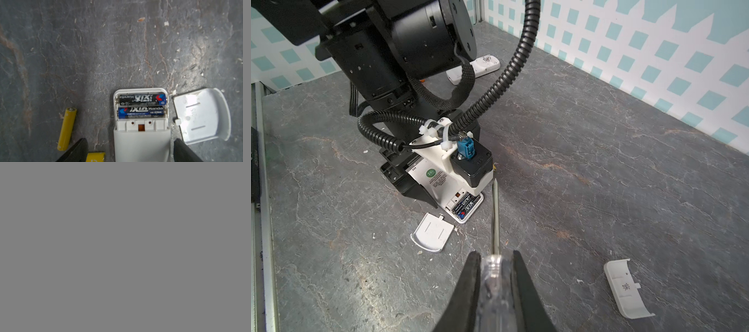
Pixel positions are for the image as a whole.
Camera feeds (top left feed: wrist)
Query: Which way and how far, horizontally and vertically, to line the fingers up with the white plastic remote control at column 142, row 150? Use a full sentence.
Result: Move 13 mm to the right and 2 mm down to align with the white plastic remote control at column 142, row 150.
